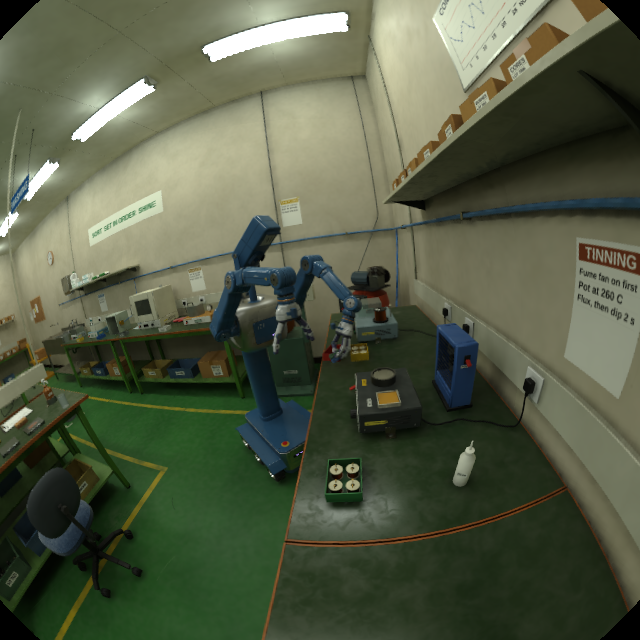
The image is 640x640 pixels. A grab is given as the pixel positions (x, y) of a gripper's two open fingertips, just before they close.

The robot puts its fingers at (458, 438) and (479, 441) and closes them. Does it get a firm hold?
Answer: No

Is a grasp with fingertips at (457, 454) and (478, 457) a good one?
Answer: Yes

